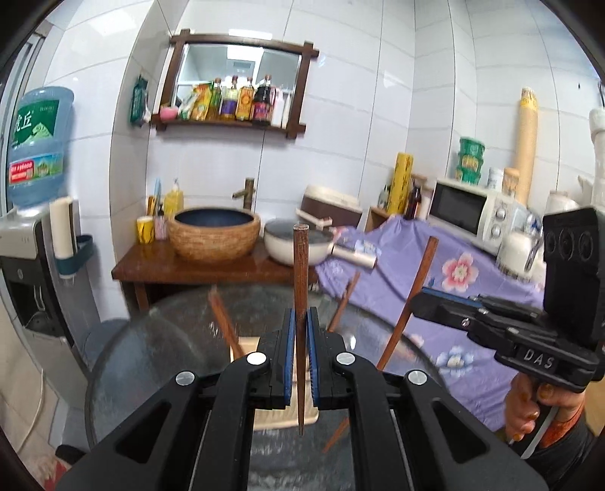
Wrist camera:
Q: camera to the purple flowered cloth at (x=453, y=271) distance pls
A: 0.788 meters
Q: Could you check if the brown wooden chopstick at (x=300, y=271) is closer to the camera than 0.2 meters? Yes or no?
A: Yes
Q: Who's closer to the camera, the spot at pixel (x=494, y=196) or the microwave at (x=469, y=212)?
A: The spot at pixel (x=494, y=196)
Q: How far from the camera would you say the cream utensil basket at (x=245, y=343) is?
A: 0.298 meters
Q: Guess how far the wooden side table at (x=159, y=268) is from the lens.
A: 0.718 meters
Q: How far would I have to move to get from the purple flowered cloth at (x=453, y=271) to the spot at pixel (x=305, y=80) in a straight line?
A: 1.139 meters
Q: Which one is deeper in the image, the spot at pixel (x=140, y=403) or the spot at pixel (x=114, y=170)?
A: The spot at pixel (x=114, y=170)
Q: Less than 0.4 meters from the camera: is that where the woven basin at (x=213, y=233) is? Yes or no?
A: No
